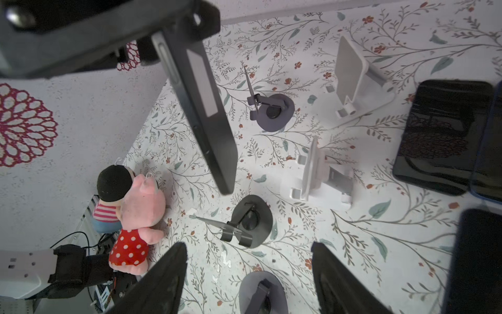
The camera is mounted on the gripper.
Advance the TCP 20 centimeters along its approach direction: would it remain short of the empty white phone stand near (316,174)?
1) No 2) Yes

1

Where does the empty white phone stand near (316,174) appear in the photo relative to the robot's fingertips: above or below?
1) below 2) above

2

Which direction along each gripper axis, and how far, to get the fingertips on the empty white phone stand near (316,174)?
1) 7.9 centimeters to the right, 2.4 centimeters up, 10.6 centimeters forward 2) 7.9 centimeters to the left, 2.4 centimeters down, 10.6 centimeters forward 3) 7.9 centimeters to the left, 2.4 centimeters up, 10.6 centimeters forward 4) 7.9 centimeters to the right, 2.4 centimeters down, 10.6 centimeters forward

4

